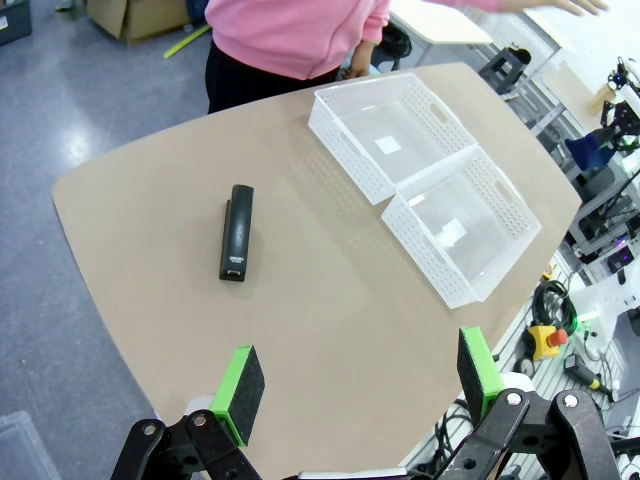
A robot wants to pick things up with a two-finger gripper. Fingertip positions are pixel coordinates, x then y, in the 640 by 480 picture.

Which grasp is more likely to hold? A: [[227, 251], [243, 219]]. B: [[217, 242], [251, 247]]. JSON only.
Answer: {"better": "B", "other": "too_narrow"}

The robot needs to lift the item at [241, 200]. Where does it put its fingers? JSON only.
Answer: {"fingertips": [[215, 232], [255, 237]]}

